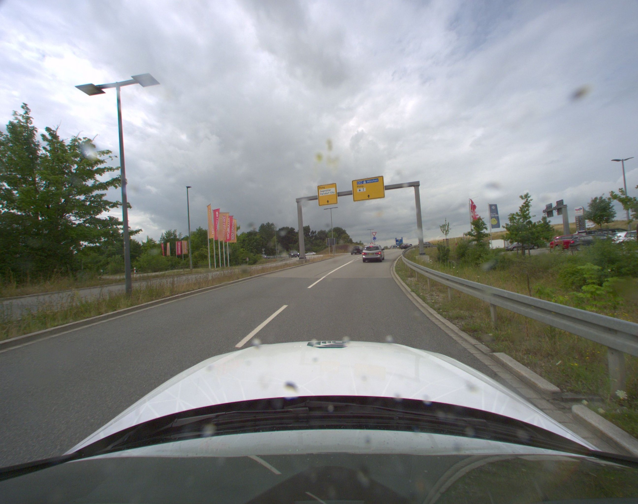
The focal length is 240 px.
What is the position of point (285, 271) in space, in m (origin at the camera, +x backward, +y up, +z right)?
(-16.66, -1.44, -2.67)

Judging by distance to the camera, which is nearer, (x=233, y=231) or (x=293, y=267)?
(x=293, y=267)

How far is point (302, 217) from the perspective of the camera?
2484 centimetres

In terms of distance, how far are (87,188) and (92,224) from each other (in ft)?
13.1

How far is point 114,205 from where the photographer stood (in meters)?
18.1

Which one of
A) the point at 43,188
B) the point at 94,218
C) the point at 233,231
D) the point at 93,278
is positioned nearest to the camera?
the point at 93,278

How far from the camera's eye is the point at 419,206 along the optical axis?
21528 mm

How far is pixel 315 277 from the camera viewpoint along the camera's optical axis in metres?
13.0

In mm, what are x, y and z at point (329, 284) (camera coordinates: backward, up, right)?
(-10321, -1465, 259)

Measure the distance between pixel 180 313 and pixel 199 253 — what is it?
53511 mm

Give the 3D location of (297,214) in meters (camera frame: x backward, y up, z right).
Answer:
(-24.73, 3.66, -2.65)

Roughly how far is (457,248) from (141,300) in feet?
113

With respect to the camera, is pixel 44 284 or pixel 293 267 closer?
pixel 44 284

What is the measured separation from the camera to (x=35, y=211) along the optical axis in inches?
504

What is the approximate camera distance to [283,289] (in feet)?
30.9

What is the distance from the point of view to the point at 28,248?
42.0 feet

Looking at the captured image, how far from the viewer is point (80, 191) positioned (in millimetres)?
16820

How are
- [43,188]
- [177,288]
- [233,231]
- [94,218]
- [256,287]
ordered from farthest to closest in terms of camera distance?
1. [233,231]
2. [94,218]
3. [43,188]
4. [256,287]
5. [177,288]

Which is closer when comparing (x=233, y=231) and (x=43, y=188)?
(x=43, y=188)

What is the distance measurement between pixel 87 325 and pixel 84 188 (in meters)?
14.6

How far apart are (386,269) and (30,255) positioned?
64.4 ft

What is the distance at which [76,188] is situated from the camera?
49.3ft

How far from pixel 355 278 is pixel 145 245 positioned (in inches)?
3593
